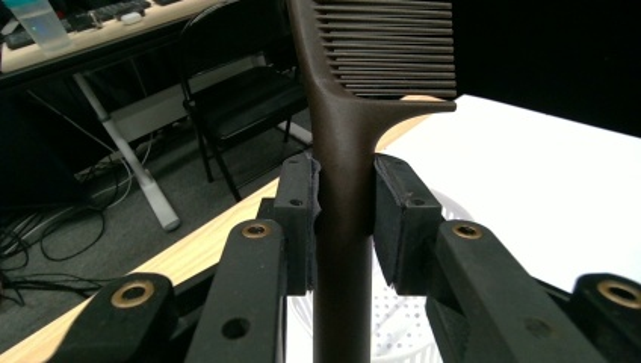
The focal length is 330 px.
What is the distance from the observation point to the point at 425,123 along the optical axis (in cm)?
48.8

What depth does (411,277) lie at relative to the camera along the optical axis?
82 mm

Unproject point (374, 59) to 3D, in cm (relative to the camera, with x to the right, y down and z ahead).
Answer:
(1.7, -3.8, 10.3)

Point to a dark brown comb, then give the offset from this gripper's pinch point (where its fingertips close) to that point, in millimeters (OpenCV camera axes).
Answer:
(343, 152), offset (-3, -11, -13)

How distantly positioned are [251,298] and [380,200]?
51 millimetres

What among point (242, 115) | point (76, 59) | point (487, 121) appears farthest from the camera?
point (242, 115)

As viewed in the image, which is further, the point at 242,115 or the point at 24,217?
the point at 24,217

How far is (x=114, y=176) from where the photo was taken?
1742 millimetres

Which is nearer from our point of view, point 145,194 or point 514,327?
point 514,327

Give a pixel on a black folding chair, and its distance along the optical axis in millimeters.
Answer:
(235, 97), 1203 millimeters

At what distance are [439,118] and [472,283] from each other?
1.552ft

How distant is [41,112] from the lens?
54.52 inches

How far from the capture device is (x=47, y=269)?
1.31 metres

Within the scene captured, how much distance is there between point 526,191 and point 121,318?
40.0 cm

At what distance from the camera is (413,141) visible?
1.511 feet

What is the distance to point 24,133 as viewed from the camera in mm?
1169

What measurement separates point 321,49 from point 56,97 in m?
1.75

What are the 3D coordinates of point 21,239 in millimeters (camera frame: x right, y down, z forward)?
(-1345, 261, 1465)

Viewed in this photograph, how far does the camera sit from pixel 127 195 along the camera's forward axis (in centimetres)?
160.0
